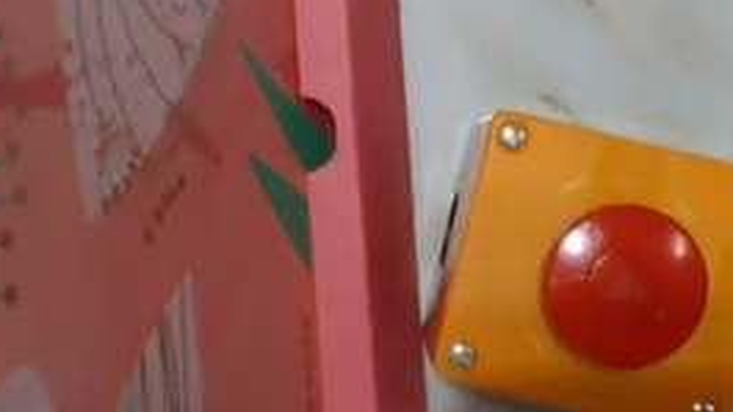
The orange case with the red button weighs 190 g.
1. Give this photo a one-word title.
Button
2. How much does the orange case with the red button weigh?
190 g
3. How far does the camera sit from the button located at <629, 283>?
Around 0.303 m.
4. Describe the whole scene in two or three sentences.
A pink box decorated with fan-like and green leaf-like shapes fills the left side of the view. To its right, an orange case with a round red button and metal screws sits on a pale surface, partly cut off by the edge of the photo.
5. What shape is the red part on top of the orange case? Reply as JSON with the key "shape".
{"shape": "round"}
